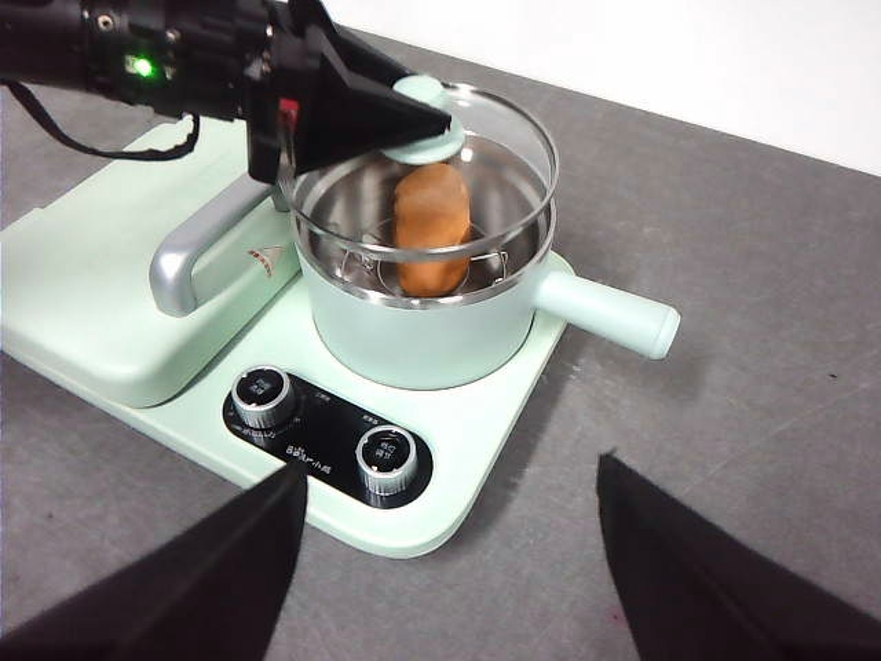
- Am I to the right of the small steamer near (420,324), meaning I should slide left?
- yes
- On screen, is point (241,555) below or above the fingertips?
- below
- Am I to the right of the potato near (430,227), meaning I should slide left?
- yes
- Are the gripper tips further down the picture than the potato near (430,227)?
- yes
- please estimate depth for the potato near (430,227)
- 362 mm
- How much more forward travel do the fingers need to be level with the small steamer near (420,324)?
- 209 mm
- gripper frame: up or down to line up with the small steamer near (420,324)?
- down
